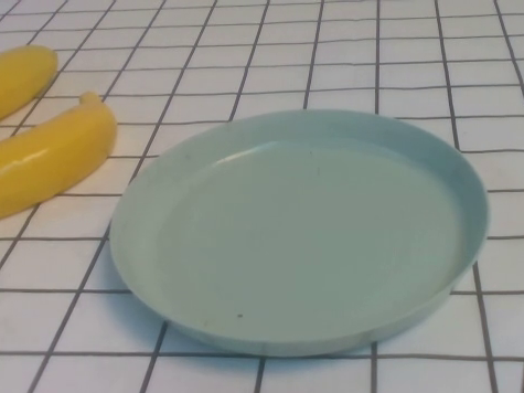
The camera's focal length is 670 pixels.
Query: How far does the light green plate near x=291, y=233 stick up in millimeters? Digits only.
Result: 20
